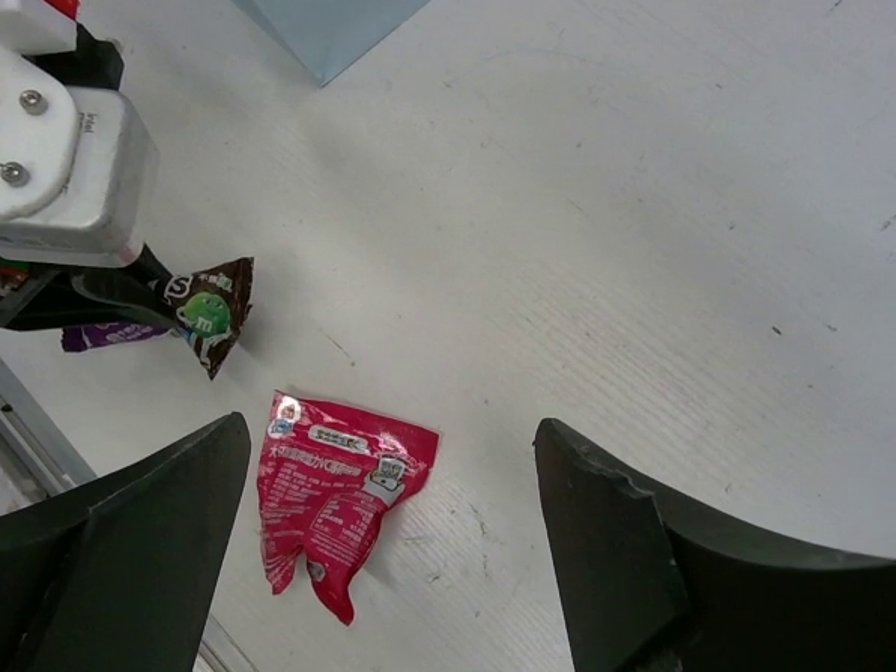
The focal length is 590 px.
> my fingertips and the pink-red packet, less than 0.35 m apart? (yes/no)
Yes
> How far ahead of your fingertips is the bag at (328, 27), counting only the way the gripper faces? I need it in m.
0.241 m
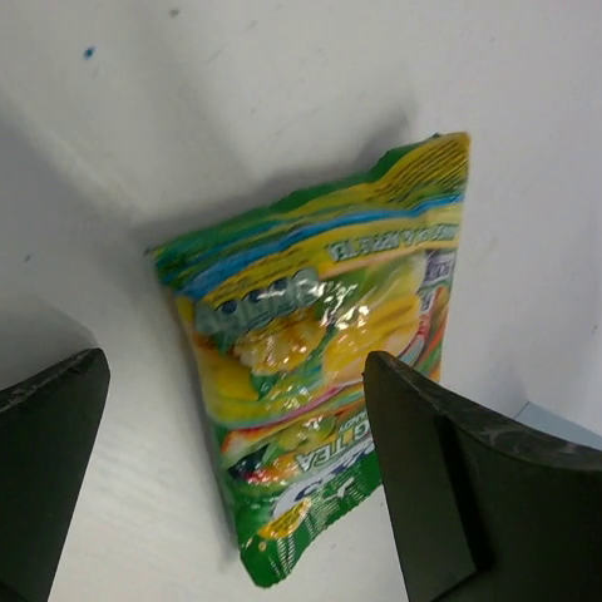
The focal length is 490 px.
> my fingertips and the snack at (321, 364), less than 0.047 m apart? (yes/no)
Yes
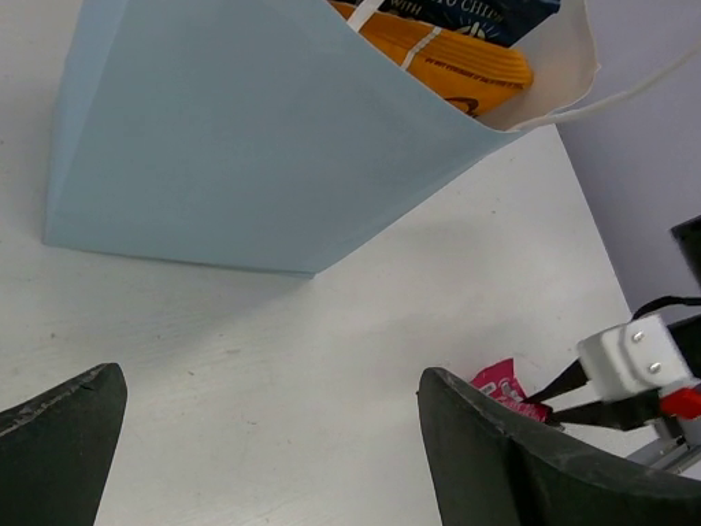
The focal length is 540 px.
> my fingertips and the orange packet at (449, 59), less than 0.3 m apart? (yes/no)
Yes
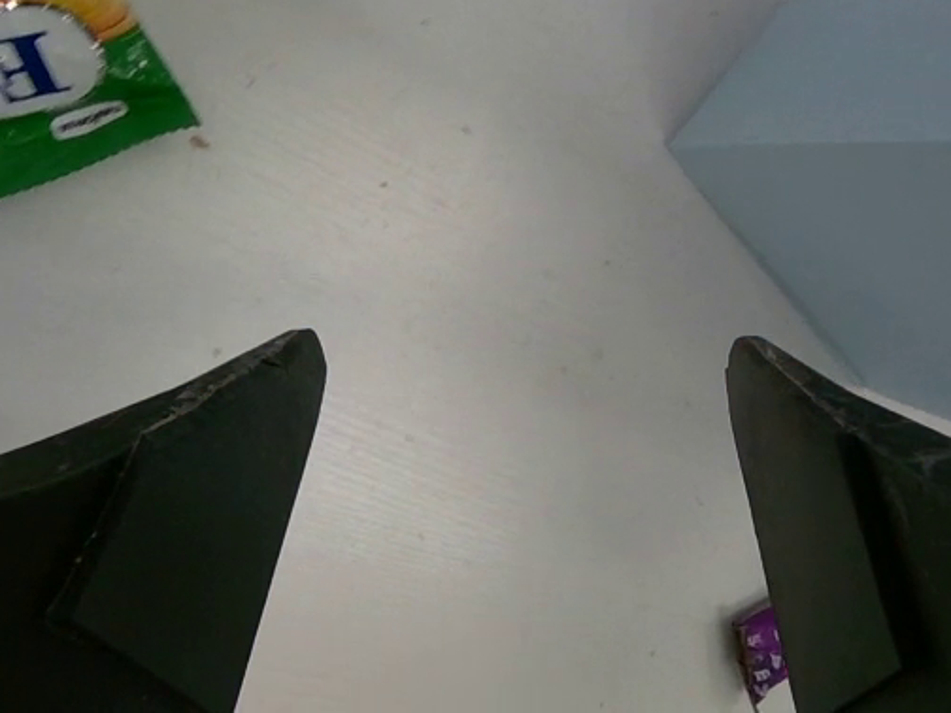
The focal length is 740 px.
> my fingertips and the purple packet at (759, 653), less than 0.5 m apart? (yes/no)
Yes
